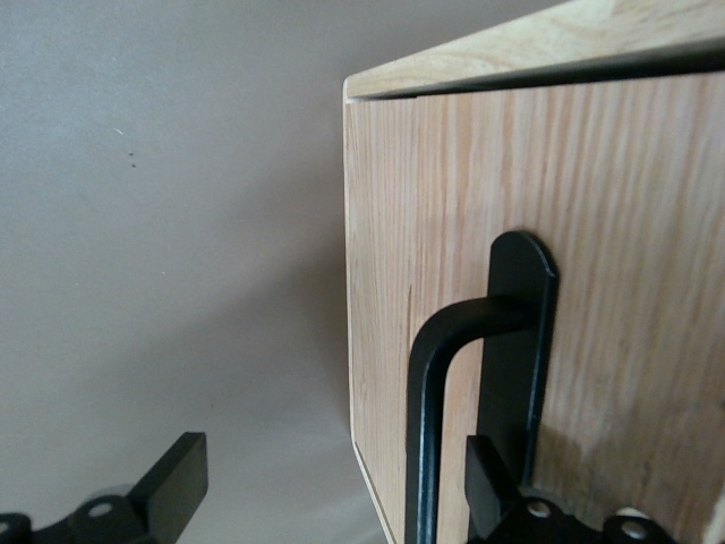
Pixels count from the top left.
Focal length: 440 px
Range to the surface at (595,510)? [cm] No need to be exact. It's about 11 centimetres away.
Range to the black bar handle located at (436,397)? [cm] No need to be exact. It's about 12 centimetres away.
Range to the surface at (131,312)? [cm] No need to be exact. It's about 33 centimetres away.
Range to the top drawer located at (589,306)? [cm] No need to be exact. It's about 10 centimetres away.
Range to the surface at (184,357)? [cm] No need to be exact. It's about 36 centimetres away.
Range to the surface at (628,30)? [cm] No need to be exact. It's about 9 centimetres away.
